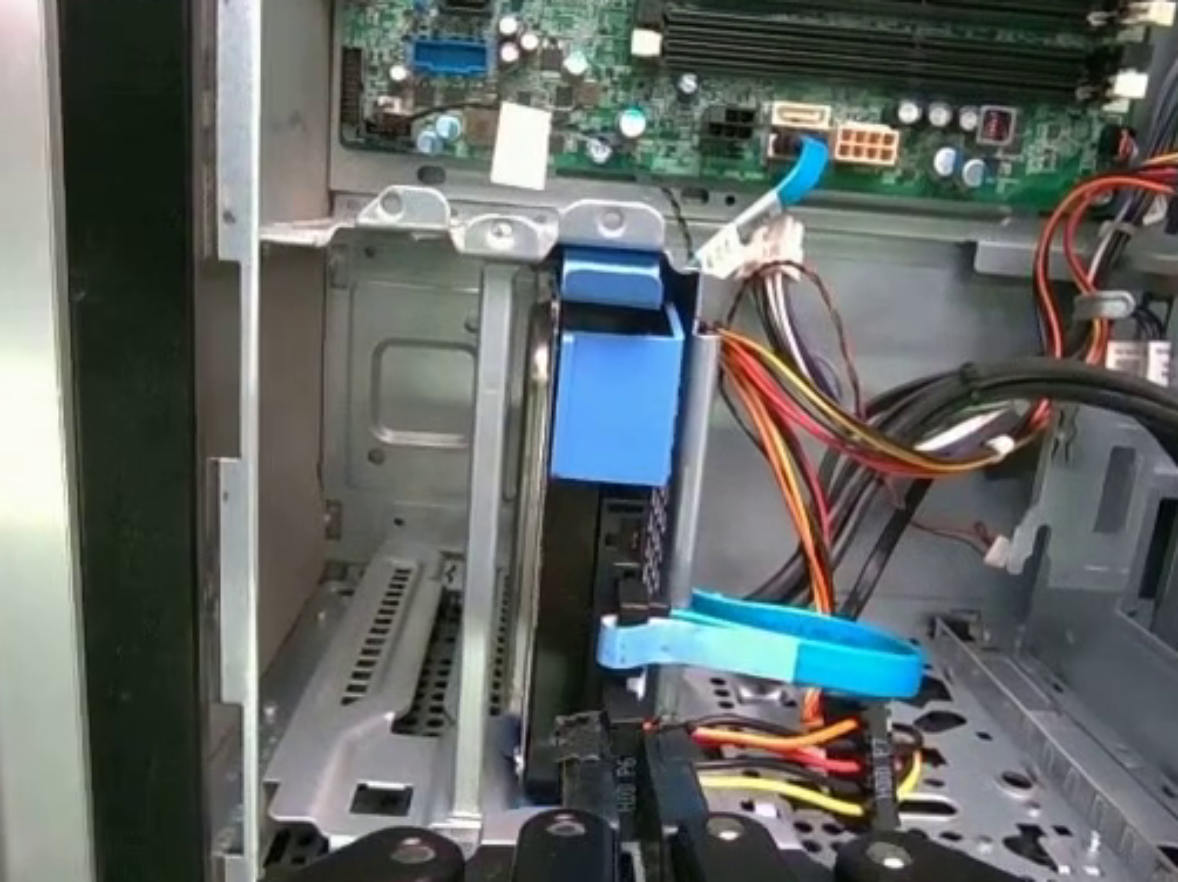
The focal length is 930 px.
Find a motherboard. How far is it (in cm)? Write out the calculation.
Position in the image: (700, 10)
Edge pixels: (339, 30), (1151, 30)
Span in the image = 1151 - 339 = 812 px
Real span ≈ 23.9 cm
Distance = focal length × real span / span in the image = 930 × 23.9 / 812 = 27.4 cm
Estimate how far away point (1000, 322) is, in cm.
31.1
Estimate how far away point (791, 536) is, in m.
0.327
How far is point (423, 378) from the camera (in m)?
0.316
